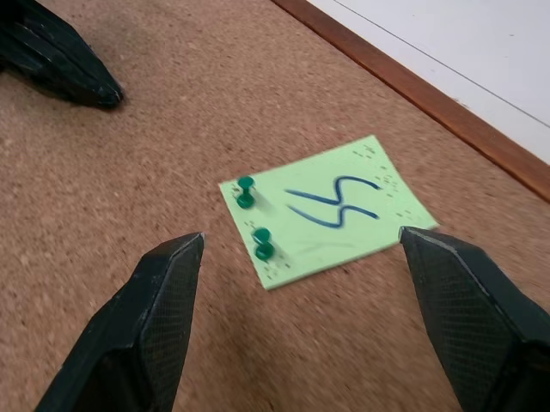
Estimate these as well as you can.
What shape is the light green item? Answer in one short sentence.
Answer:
It is rectangular.
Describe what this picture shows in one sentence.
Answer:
A light green paper note with blue squiggles is held by two green push pins on a brown cork surface, with black gripper fingers at the edges of the view.
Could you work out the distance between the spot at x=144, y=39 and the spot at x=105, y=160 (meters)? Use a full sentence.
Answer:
The distance from the spot at x=144, y=39 to the spot at x=105, y=160 is 0.095 m.
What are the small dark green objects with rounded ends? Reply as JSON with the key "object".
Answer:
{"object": "push pins"}
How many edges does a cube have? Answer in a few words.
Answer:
Twelve edges
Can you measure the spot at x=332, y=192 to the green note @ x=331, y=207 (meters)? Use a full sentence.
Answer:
Going straight from the spot at x=332, y=192 to the green note @ x=331, y=207 covers 0.007 m.
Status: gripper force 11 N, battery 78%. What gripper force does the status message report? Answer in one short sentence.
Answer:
The reported gripper force is 11 N.
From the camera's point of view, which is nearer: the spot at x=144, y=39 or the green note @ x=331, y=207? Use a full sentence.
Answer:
Of the two, the spot at x=144, y=39 and the green note @ x=331, y=207, the one nearest the camera is the green note @ x=331, y=207.
